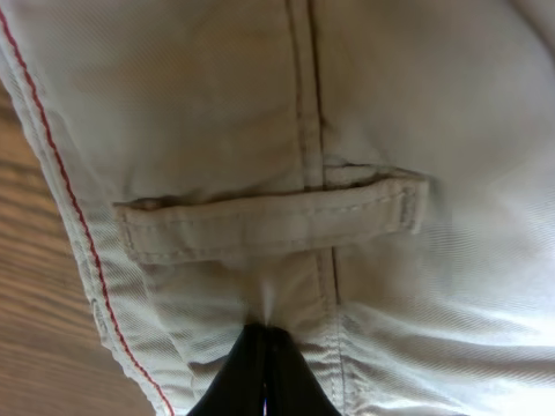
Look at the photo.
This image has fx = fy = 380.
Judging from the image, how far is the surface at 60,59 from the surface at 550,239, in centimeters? 10.2 centimeters
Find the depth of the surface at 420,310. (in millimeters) 89 millimeters
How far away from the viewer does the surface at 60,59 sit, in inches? 2.6 inches
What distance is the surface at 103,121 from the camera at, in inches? 2.8 inches
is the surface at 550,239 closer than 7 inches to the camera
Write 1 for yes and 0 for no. 1
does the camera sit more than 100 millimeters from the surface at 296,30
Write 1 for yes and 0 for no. 0
